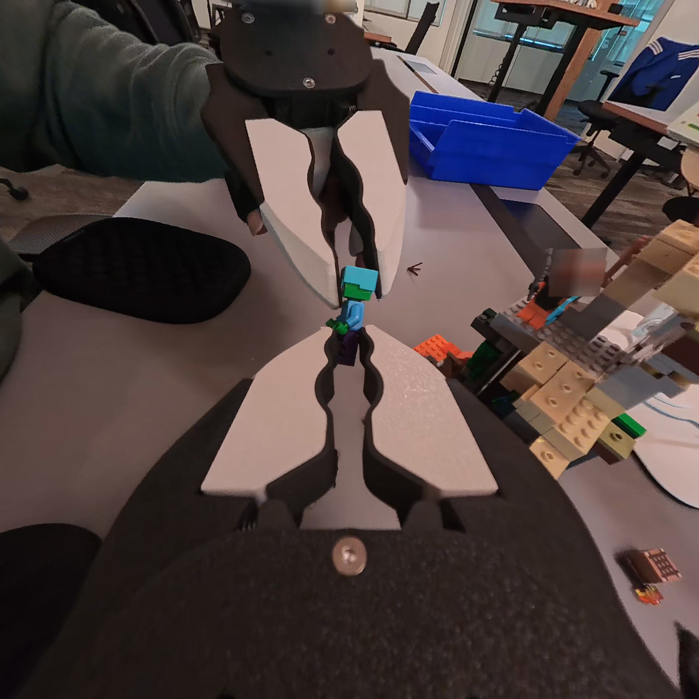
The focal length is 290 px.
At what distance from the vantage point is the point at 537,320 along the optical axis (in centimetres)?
18.6

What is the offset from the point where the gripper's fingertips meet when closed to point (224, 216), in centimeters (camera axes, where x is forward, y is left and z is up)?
(25.1, 16.9, 17.0)

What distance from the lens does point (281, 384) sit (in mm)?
93

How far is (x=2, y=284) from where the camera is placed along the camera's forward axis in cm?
24.4

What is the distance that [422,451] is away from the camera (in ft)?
0.235

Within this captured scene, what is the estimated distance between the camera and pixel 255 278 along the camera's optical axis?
0.325m

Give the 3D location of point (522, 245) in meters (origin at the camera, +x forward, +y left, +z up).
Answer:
(0.472, -0.279, 0.167)

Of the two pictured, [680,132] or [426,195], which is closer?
[680,132]

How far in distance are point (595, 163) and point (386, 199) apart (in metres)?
5.296

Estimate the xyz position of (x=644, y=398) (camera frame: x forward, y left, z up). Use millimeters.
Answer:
(135, -136, -23)

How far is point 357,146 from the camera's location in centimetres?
14.0

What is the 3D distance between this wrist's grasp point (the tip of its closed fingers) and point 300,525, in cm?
12.6

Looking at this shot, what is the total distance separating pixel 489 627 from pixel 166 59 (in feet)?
1.126

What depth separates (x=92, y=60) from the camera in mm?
229

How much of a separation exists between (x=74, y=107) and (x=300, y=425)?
1.146ft

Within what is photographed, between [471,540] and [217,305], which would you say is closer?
[471,540]

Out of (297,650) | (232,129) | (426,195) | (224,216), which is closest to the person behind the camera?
(297,650)

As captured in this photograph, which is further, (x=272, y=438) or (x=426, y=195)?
(x=426, y=195)

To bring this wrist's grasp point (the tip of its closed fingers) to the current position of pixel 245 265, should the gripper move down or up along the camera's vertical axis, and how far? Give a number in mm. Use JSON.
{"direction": "up", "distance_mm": 82}

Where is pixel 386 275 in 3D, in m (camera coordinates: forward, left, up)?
(0.137, -0.017, 0.035)

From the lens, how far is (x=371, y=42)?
2.209m

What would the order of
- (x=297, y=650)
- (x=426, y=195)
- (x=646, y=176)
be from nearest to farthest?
(x=297, y=650), (x=426, y=195), (x=646, y=176)

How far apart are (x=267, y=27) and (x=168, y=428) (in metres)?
0.237

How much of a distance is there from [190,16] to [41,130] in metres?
4.201

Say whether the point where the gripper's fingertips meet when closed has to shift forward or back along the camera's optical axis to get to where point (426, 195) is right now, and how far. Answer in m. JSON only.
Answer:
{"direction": "forward", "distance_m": 0.399}

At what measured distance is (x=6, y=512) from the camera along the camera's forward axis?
0.166 meters

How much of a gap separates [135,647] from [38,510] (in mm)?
204
